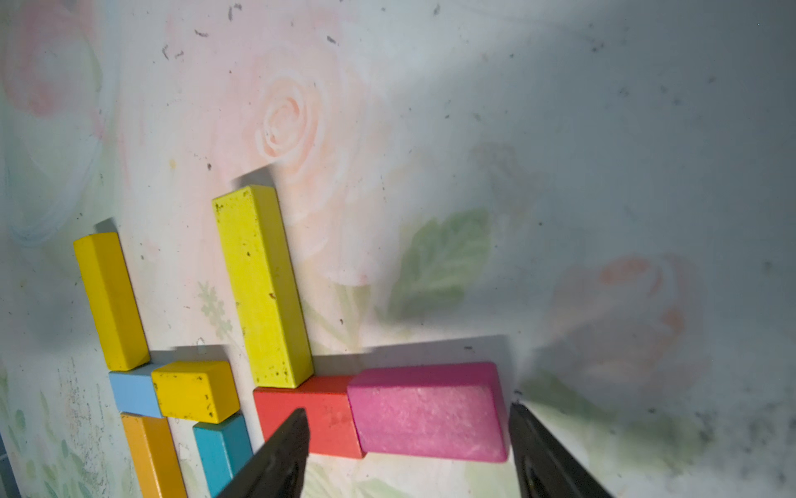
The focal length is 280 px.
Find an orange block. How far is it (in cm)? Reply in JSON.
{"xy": [158, 472], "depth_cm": 20.3}
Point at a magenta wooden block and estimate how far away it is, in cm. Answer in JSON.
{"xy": [432, 410], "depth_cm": 10.2}
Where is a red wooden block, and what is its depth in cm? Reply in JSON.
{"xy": [321, 396], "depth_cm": 12.3}
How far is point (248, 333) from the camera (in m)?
0.14
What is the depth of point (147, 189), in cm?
18.0
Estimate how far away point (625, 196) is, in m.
0.08
